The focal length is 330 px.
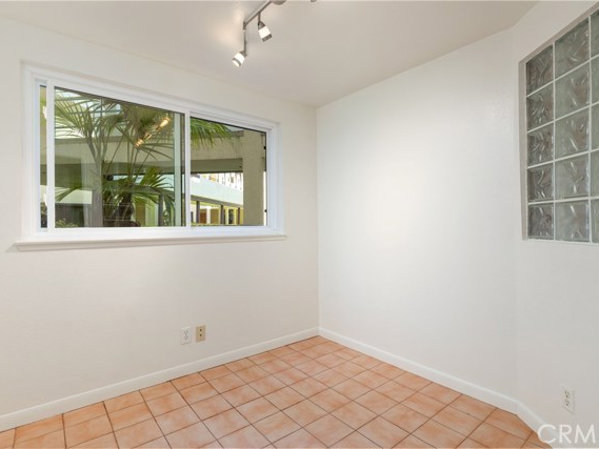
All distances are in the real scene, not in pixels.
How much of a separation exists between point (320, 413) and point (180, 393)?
3.20 ft

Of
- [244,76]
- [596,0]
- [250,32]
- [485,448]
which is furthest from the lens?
[244,76]

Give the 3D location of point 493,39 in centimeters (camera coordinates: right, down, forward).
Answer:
(122, -116, 207)

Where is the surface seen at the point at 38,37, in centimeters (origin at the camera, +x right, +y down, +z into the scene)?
(-156, -112, 196)

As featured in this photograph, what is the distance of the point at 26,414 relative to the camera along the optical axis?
1906 millimetres

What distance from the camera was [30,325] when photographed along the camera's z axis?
1930 mm

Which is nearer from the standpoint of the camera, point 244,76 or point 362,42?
point 362,42

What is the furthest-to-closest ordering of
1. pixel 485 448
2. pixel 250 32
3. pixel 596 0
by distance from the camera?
pixel 250 32
pixel 485 448
pixel 596 0

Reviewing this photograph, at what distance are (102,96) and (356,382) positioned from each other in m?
2.71

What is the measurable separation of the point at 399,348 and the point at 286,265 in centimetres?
121

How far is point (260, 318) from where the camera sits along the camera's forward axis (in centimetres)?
296

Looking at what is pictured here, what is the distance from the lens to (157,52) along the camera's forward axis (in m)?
2.25

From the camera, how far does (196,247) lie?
8.51 feet

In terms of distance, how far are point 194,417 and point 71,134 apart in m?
1.98

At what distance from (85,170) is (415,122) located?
2392mm

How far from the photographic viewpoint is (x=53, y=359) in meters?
1.99

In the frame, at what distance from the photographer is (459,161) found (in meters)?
2.25

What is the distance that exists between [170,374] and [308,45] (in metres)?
2.54

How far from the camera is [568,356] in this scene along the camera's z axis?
1594 millimetres

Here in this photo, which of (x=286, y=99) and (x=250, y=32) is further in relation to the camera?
(x=286, y=99)

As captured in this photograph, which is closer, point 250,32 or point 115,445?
point 115,445

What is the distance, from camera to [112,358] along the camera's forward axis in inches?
86.7

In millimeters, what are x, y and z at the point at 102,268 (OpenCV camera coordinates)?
(-1302, 292, 2174)
